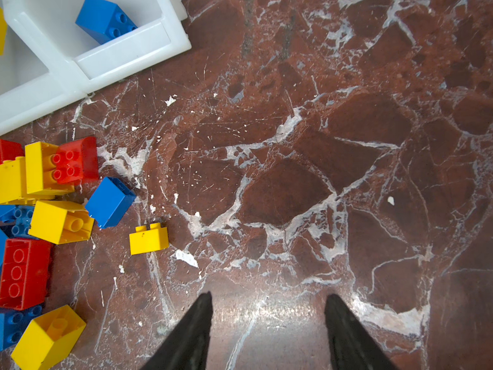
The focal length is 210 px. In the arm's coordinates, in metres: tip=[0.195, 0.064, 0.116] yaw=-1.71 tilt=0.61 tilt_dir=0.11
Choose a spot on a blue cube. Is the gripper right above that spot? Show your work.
Blue cube: at (112, 198)
Where the gripper would land: (284, 251)
Offset right in the image ~ -0.173 m
Offset up in the image ~ 0.048 m
Image right, in the arm's axes = (cos(yaw), sin(yaw)) = (cos(-1.71), sin(-1.71)) = (-0.139, -0.990)
Image up, in the arm's axes = (-sin(yaw), cos(yaw)) = (0.990, -0.139)
Move = offset right * image right + offset up * image up = -0.173 * (-0.139, -0.990) + 0.048 * (0.990, -0.139) = (0.072, 0.165) m
Goal = tip + move = (0.195, 0.064) + (0.072, 0.165) = (0.267, 0.229) m
Distance to move = sqrt(0.072**2 + 0.165**2) = 0.180 m
Lined up (within 0.02 m)? 0.180 >= 0.02, so no
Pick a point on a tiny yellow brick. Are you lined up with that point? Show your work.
Tiny yellow brick: at (61, 222)
Where the gripper would land: (284, 251)
Offset right in the image ~ -0.213 m
Offset up in the image ~ 0.027 m
Image right, in the arm's axes = (cos(yaw), sin(yaw)) = (cos(-1.71), sin(-1.71)) = (-0.139, -0.990)
Image up, in the arm's axes = (-sin(yaw), cos(yaw)) = (0.990, -0.139)
Move = offset right * image right + offset up * image up = -0.213 * (-0.139, -0.990) + 0.027 * (0.990, -0.139) = (0.056, 0.207) m
Goal = tip + move = (0.195, 0.064) + (0.056, 0.207) = (0.251, 0.271) m
Distance to move = sqrt(0.056**2 + 0.207**2) = 0.214 m
Lined up (within 0.02 m)? 0.214 >= 0.02, so no
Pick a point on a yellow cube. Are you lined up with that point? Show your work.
Yellow cube: at (53, 332)
Where the gripper would land: (284, 251)
Offset right in the image ~ -0.221 m
Offset up in the image ~ -0.071 m
Image right, in the arm's axes = (cos(yaw), sin(yaw)) = (cos(-1.71), sin(-1.71)) = (-0.139, -0.990)
Image up, in the arm's axes = (-sin(yaw), cos(yaw)) = (0.990, -0.139)
Move = offset right * image right + offset up * image up = -0.221 * (-0.139, -0.990) + (-0.071) * (0.990, -0.139) = (-0.040, 0.229) m
Goal = tip + move = (0.195, 0.064) + (-0.040, 0.229) = (0.155, 0.293) m
Distance to move = sqrt((-0.040)**2 + 0.229**2) = 0.232 m
Lined up (within 0.02 m)? 0.232 >= 0.02, so no
